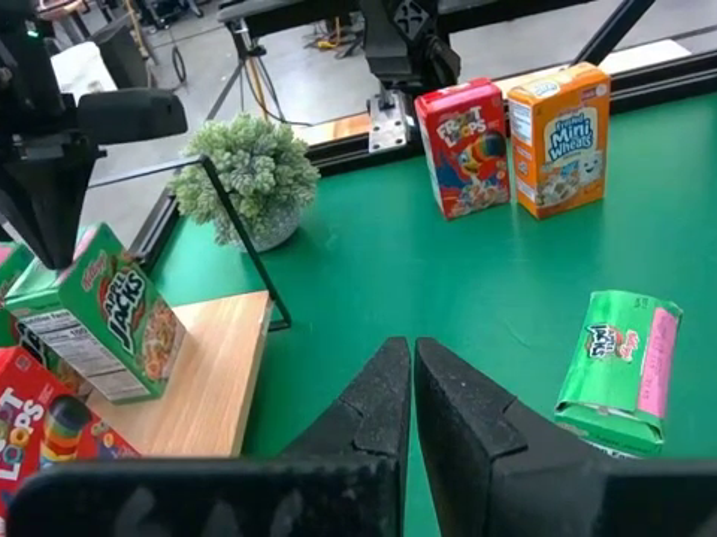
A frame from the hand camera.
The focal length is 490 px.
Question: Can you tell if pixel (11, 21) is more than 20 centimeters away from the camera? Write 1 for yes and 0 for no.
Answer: 1

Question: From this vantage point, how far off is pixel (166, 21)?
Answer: Maybe 504.4 centimeters.

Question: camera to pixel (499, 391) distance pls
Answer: Around 7.7 centimeters.

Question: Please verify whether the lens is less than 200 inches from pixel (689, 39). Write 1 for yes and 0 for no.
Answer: 1

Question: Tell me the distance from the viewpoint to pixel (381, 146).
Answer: Close to 62.2 centimeters.

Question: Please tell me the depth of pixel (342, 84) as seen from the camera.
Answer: Around 318.5 centimeters.

